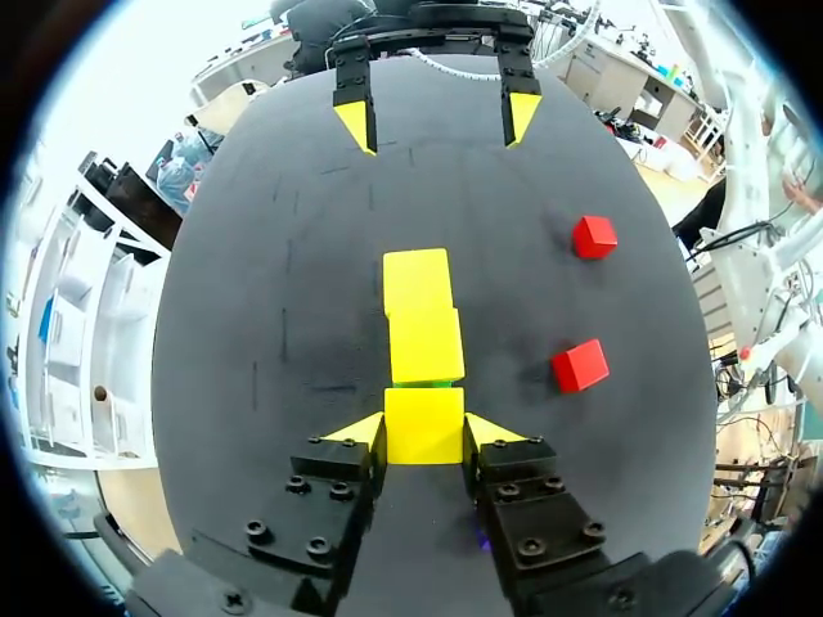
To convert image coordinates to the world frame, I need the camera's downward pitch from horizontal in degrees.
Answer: 71
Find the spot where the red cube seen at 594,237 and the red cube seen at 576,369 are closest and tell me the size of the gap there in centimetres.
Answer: 8.6
